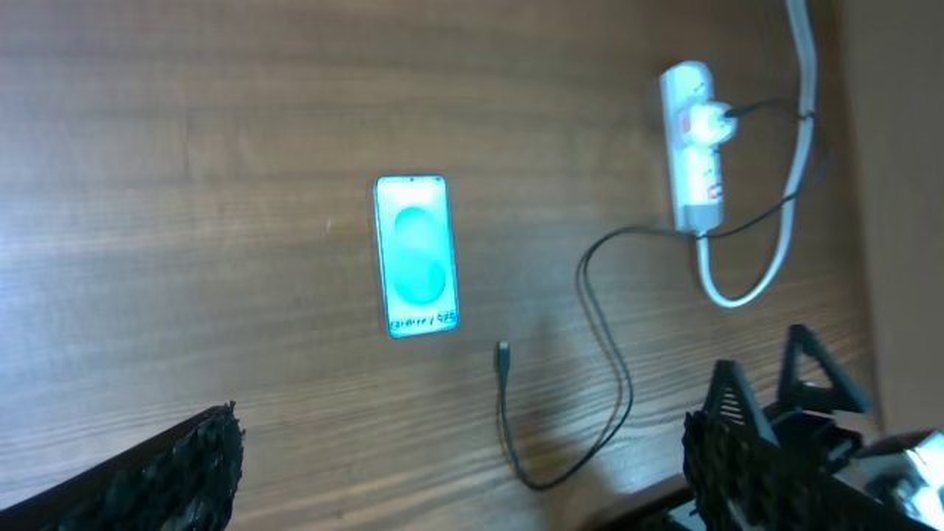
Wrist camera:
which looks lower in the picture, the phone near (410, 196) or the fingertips The fingertips
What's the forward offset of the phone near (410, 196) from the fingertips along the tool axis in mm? 361 millimetres
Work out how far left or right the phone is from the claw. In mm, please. Left 58 millimetres
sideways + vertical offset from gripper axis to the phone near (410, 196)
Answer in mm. Left 58 millimetres; down 66 millimetres
